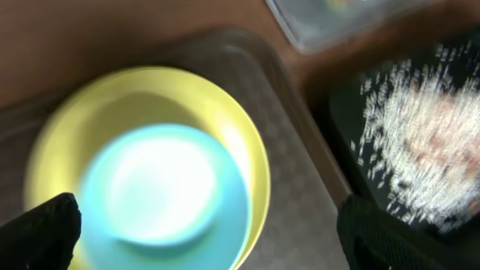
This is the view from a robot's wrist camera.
To get the yellow plate at (142, 96) onto the light blue bowl at (165, 205), is the required image direction down or up? Down
Which horizontal direction, as seen in the wrist camera image, should the yellow plate at (142, 96) be moved so it's aligned with the gripper? Right
is the gripper right of the light blue bowl at (165, 205)? Yes
Quick check: if the gripper pushes 8 inches straight ahead, do the fingertips go beyond the light blue bowl at (165, 205)? Yes
If we drive the gripper forward 3 inches, do the fingertips go past the point where they'd be even with the yellow plate at (142, 96)? No
